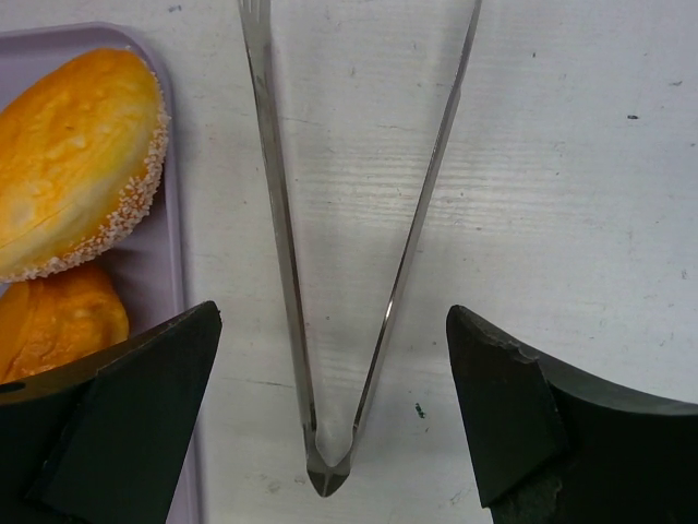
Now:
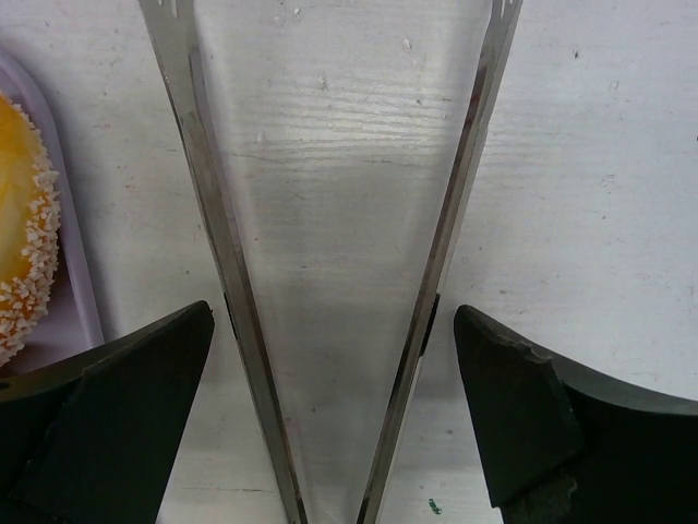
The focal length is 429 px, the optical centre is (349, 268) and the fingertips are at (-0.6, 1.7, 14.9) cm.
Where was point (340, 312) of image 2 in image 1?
[354, 239]
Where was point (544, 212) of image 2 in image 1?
[511, 168]
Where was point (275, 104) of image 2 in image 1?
[318, 84]
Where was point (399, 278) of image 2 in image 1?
[398, 213]
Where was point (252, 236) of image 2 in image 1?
[294, 177]
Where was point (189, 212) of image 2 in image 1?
[251, 158]
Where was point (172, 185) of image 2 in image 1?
[241, 138]
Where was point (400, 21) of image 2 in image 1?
[408, 30]
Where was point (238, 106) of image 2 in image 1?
[292, 85]
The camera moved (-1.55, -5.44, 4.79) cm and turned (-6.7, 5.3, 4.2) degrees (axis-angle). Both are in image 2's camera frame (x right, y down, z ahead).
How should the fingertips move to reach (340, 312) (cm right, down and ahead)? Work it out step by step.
Same point in image 1: (354, 239)
Lens distortion: small
Without the rotation = (354, 239) rotated by (6.7, -5.3, -4.2) degrees = (310, 189)
Shift in y = 189 - 312 = -123 px
Pixels from centre = 189 - 268 = -79 px
Depth = (focal length × move down - pixels from centre × move ahead) / shift = (429 × (-5.44) - (-79) × 4.79) / (-123) = (-2333.76 - (-378.41)) / (-123) = -1955.35 / (-123) = 15.9 cm
Right of the camera = (x - centre x) × depth / focal length = (340 - 349) × 15.9 / 429 = -0.3 cm
Down from the camera = (y - centre y) × depth / focal length = (312 - 268) × 15.9 / 429 = 1.6 cm
Offset = (right, down, depth) - fingertips = (-0.3, 1.6, 15.9) - (-0.6, 1.7, 14.9) = (0.3, -0.1, 1.0) cm
Between the fingers? maybe
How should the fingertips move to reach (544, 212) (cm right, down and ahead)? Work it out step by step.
Same point in image 1: (511, 168)
Lens distortion: small
Without the rotation = (511, 168) rotated by (6.7, -5.3, -4.2) degrees = (462, 107)
Shift in y = 107 - 212 = -105 px
Pixels from centre = 107 - 268 = -161 px
Depth = (focal length × move down - pixels from centre × move ahead) / shift = (429 × (-5.44) - (-161) × 4.79) / (-105) = (-2333.76 - (-771.19)) / (-105) = -1562.57 / (-105) = 14.9 cm
Right of the camera = (x - centre x) × depth / focal length = (544 - 349) × 14.9 / 429 = 6.8 cm
Down from the camera = (y - centre y) × depth / focal length = (212 - 268) × 14.9 / 429 = -1.9 cm
Offset = (right, down, depth) - fingertips = (6.8, -1.9, 14.9) - (-0.6, 1.7, 14.9) = (7.4, -3.6, 0.0) cm
Between the fingers? no
